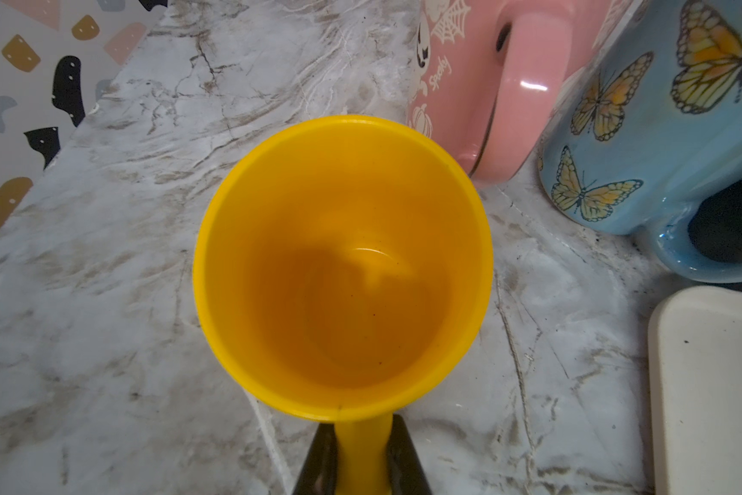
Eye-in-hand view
Operator: The mug at 673,124 sits on which side of the fingers, left or right?
Robot: Right for the mug at 673,124.
Operator: In the wrist camera, up or down from the end effector centerline, how far is the mug at 673,124 in centimeters?
Robot: Moving 8.5cm up aligns it.
